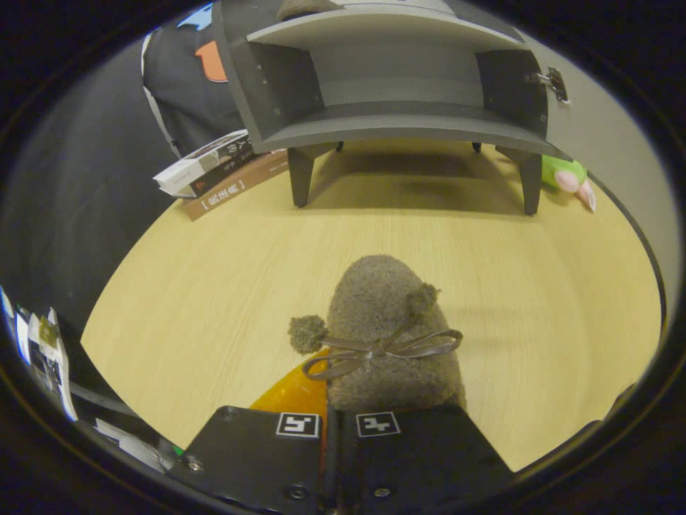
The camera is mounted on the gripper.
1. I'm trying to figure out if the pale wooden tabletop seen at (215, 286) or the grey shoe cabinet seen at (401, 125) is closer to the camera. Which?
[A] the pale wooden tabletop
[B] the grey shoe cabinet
B
